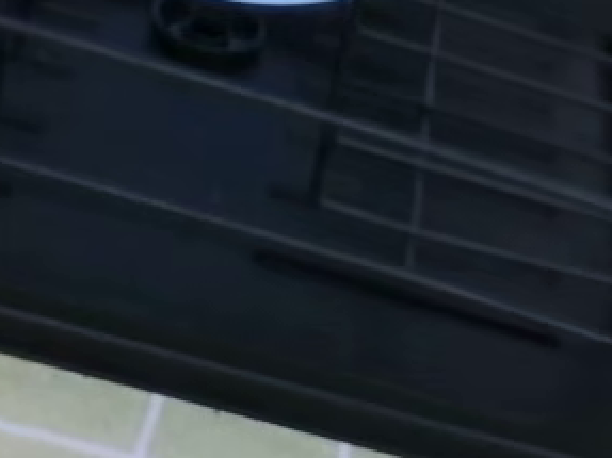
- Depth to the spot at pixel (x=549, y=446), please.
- roughly 333 millimeters
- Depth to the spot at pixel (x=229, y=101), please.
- roughly 412 millimeters
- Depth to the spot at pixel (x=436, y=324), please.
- roughly 358 millimeters
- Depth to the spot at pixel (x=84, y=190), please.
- roughly 344 millimeters
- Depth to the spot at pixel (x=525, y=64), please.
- roughly 479 millimeters
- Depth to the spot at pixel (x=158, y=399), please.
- roughly 328 millimeters
